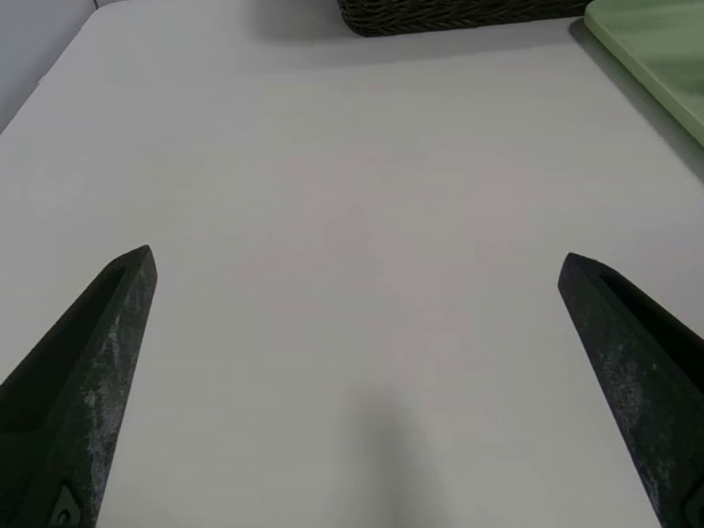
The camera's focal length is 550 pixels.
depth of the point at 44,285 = 25.8 cm
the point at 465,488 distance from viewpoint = 17.8 cm
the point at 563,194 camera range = 28.7 cm
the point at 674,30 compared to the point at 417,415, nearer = the point at 417,415
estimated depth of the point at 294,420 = 19.8 cm
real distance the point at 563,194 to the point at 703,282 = 7.7 cm
